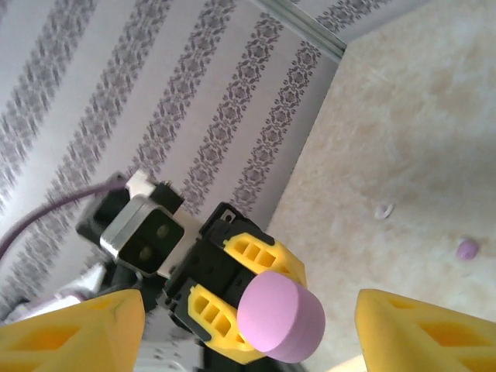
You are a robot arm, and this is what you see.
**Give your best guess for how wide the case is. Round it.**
about 5 cm

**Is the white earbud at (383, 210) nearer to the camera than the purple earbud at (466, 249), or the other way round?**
the purple earbud

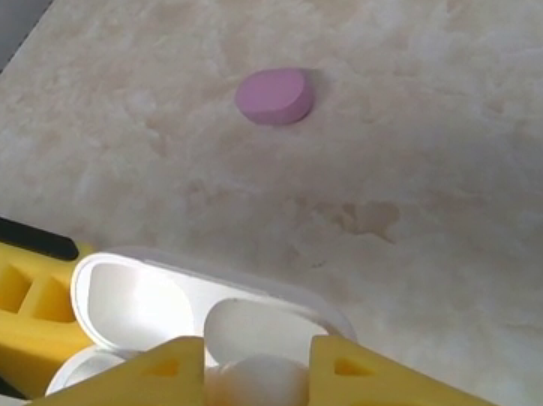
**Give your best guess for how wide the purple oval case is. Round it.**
about 4 cm

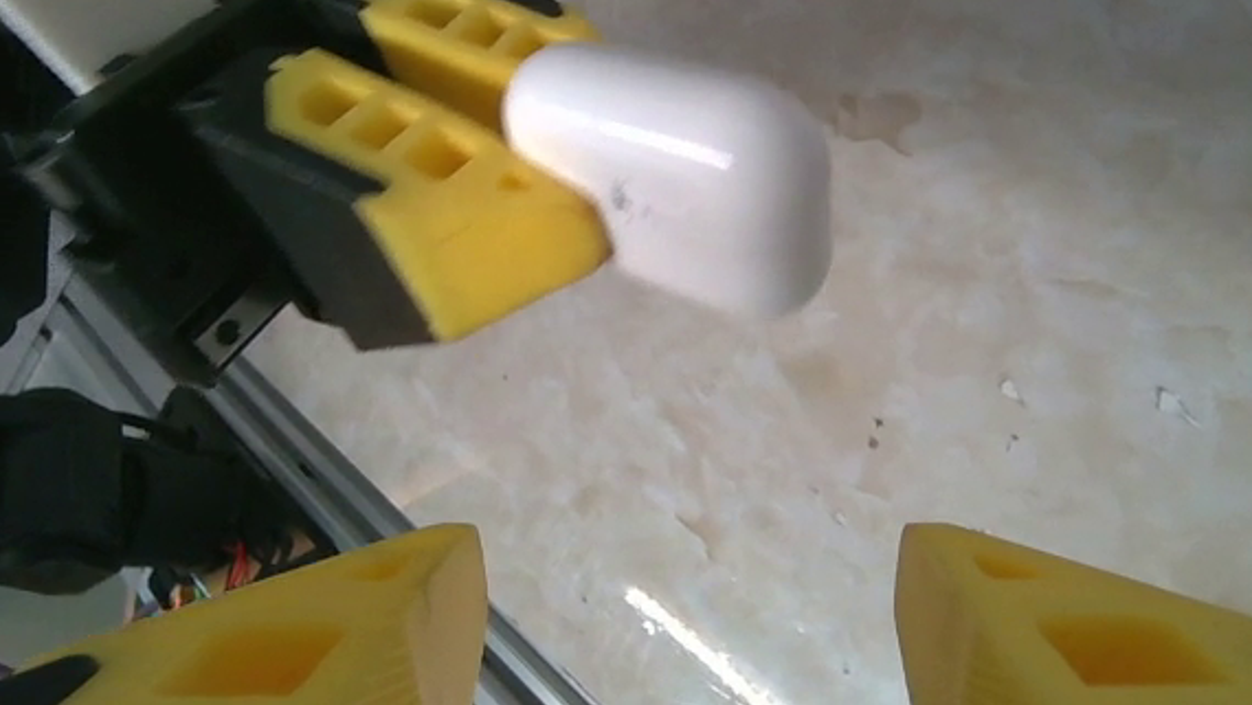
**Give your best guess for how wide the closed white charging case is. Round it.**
about 4 cm

